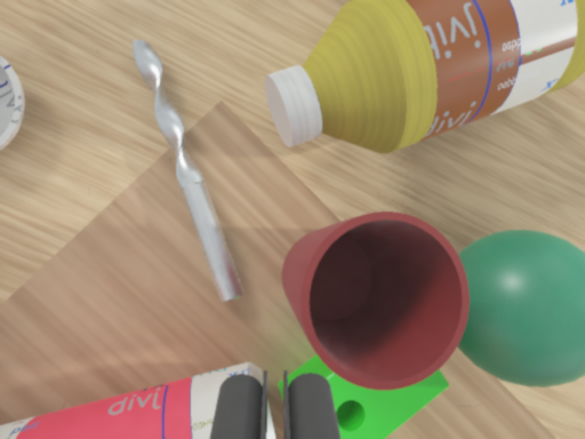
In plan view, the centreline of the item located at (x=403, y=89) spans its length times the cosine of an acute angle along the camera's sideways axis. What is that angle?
21 deg.
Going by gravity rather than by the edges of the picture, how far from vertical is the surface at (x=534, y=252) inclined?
39 deg.
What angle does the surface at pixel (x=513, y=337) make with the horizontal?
48 deg.
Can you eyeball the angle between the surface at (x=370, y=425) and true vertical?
90 deg.
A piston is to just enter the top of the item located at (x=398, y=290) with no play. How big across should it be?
5 cm.
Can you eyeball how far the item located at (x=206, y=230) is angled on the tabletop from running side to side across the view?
70 deg.
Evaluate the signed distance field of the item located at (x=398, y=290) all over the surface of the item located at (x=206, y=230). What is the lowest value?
2 cm.
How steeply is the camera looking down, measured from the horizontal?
81 deg.
